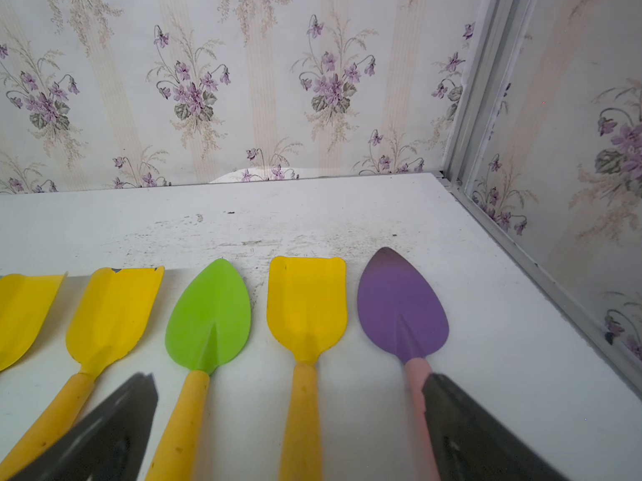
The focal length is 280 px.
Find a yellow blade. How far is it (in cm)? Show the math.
Pixel: (306, 306)
Edges: (267, 309), (346, 311)
Span in the image = sqrt((346 - 267)**2 + (311 - 309)**2) = 79 px
Actual span ~ 7.1 cm
Distance = focal length * actual span / span in the image = 280 * 7.1 / 79 = 25.2 cm
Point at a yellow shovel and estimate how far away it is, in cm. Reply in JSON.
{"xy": [111, 316], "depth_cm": 25.4}
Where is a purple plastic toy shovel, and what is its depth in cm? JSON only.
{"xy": [401, 311], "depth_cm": 25.6}
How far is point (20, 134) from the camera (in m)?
0.483
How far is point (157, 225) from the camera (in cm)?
38.3
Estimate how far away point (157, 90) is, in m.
0.456
